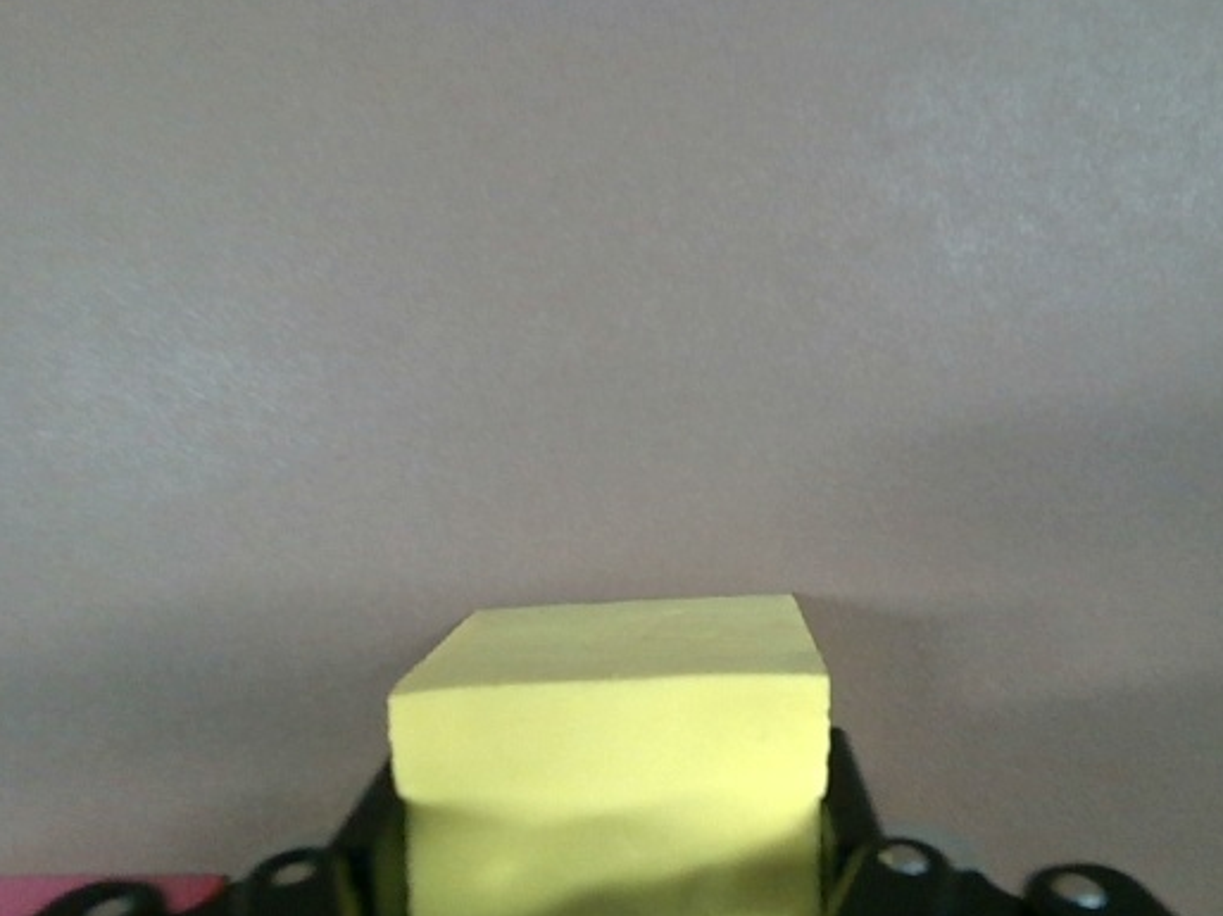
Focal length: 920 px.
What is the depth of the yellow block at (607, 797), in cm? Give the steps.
Actual span: about 5.9 cm
Opposite edges: (405, 797), (819, 797)
Span in pixels = 819 - 405 = 414 px
Depth = focal length * actual span / span in pixels = 920 * 5.9 / 414 = 13.1 cm
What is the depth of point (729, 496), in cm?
18.6
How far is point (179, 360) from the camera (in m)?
0.188
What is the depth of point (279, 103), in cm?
18.6
